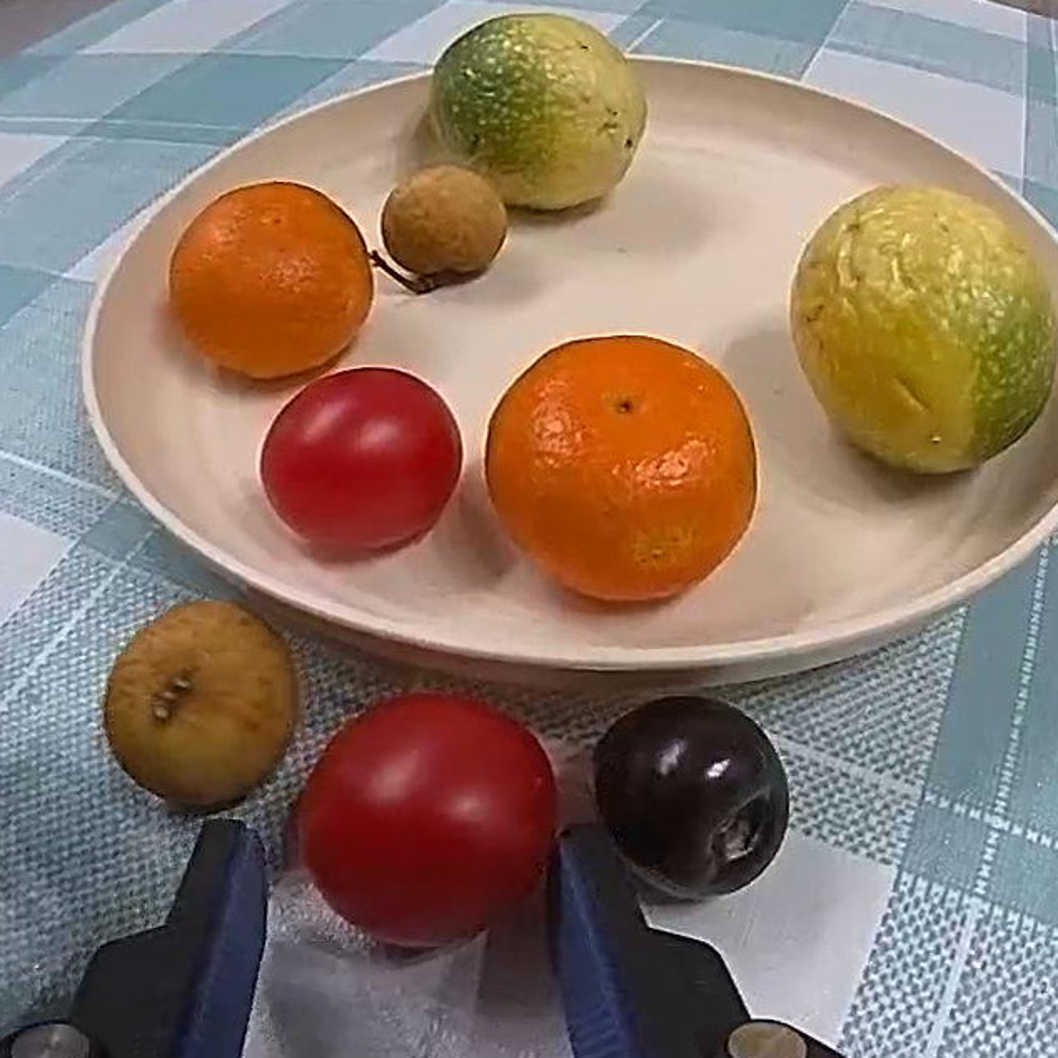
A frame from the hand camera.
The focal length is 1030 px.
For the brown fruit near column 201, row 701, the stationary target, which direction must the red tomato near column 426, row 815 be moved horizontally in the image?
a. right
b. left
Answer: b
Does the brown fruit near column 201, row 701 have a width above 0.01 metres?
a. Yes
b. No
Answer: a
